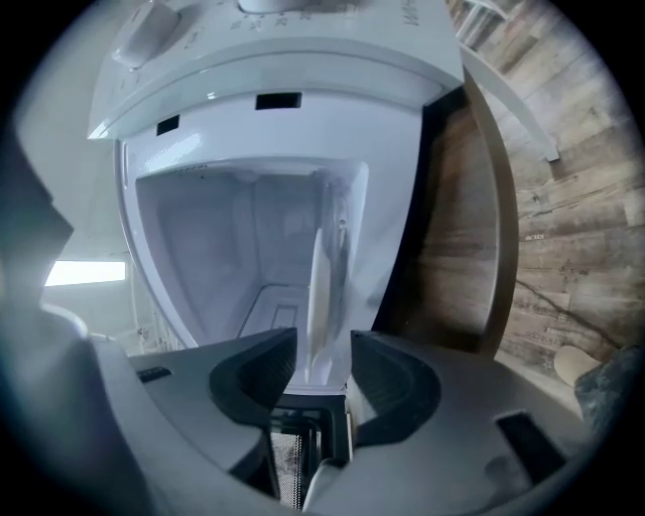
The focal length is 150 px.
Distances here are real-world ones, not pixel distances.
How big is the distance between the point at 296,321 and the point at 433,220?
0.335 m

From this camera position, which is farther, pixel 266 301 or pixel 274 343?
pixel 266 301

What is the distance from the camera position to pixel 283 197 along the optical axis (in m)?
0.322

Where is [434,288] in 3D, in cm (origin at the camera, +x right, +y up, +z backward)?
(7.1, -2.2, -8.3)

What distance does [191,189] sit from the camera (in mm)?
129

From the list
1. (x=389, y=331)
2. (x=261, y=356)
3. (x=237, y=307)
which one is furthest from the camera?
(x=237, y=307)

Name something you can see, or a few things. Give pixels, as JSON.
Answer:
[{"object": "white plate", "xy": [315, 291]}]

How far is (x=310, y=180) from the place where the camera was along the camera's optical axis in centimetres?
31.0

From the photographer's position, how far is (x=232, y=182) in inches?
8.46

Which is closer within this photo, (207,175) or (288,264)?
(207,175)

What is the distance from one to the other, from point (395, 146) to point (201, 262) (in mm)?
234

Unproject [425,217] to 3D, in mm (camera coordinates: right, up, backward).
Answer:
(72, 26, -94)

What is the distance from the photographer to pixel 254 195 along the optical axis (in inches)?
12.03

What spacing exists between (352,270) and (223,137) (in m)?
0.116

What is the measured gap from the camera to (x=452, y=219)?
0.072m

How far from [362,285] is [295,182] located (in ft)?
0.925

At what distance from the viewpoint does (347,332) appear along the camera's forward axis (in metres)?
0.132

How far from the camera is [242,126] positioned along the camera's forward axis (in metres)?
0.063
